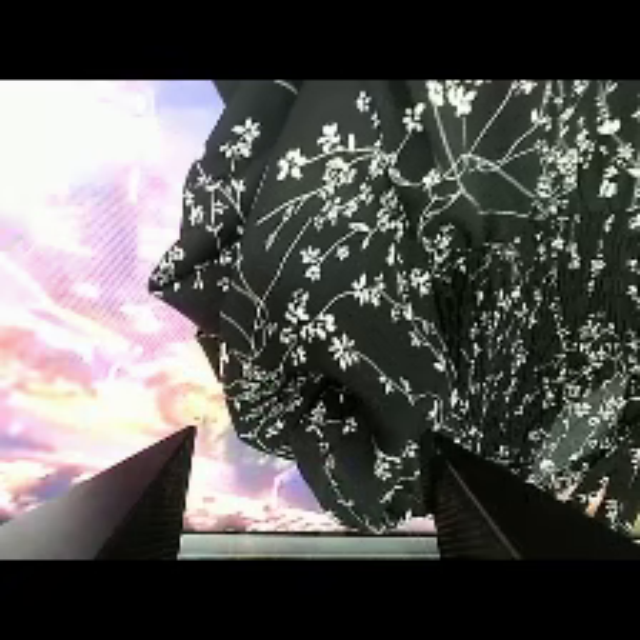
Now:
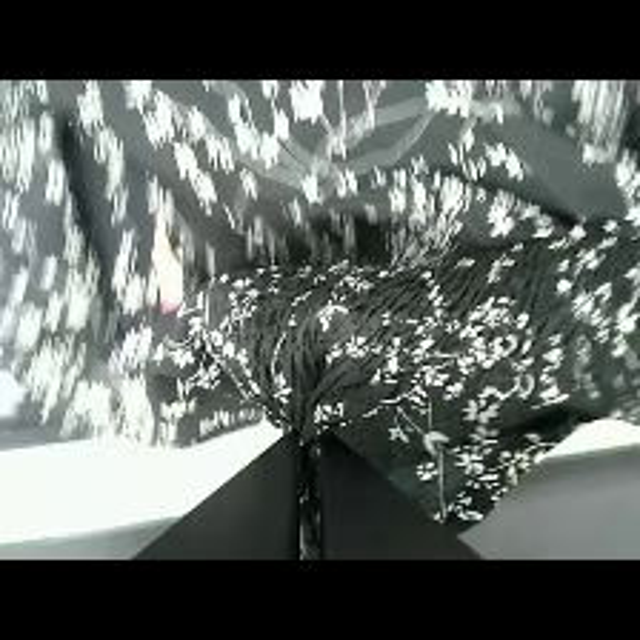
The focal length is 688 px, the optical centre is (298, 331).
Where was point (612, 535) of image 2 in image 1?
out of view
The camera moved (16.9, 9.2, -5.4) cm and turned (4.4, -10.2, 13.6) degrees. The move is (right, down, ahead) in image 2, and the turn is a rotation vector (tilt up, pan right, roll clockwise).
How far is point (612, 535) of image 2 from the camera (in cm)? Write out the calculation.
Same point in image 1: out of view, so can't triangulate
Depth ≈ 43.9 cm
